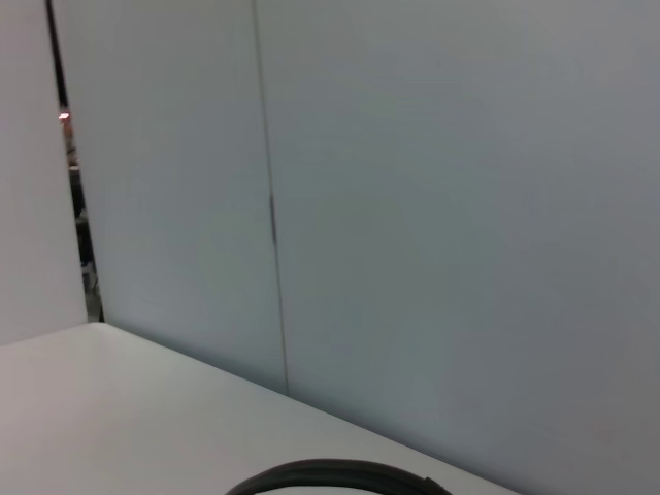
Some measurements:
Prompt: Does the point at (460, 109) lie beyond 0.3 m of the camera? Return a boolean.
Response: true

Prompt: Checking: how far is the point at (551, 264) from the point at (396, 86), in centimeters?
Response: ~17.6 cm

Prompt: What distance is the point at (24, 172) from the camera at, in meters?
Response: It's roughly 0.805 m from the lens.

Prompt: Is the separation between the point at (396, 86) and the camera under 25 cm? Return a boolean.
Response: false

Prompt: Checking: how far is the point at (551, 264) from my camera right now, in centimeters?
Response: Approximately 41.9 cm.

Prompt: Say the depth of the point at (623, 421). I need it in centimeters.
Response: It's about 40.7 cm away.

